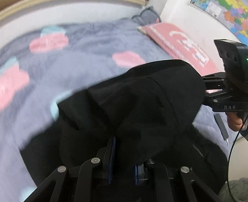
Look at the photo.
Input: Compare the depth of the surface at x=84, y=84 and the surface at x=146, y=176. Which is farther?
Output: The surface at x=84, y=84
Input: Let me know the depth of the surface at x=176, y=46.
Output: 626mm
Input: Of the surface at x=99, y=135 and the surface at x=37, y=82, which has the smaller depth?
Output: The surface at x=99, y=135
Input: Tell me how far into the scene the surface at x=192, y=167 sits, measured from the camera.
Output: 245mm
